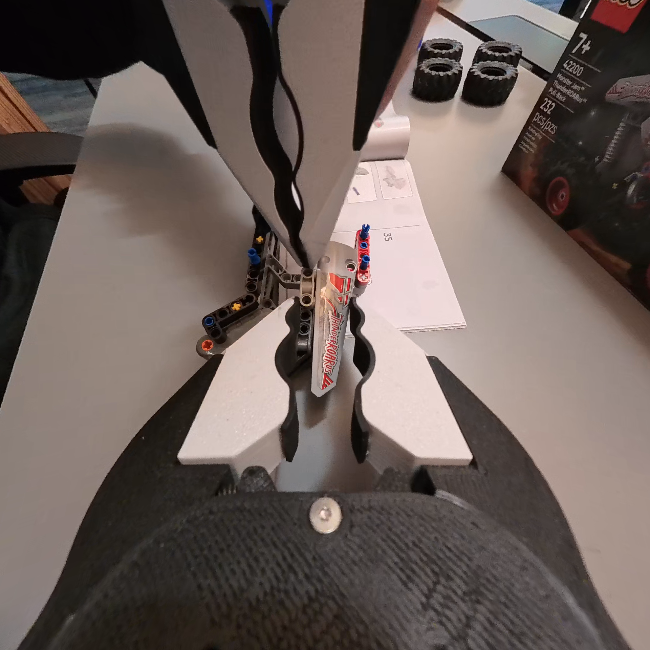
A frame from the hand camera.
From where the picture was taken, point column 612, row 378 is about 6.5 in away.
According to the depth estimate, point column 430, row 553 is 1.8 in from the camera.
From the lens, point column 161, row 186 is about 10.9 in away.
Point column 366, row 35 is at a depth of 2.9 in.
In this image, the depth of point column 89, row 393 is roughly 6.8 in.
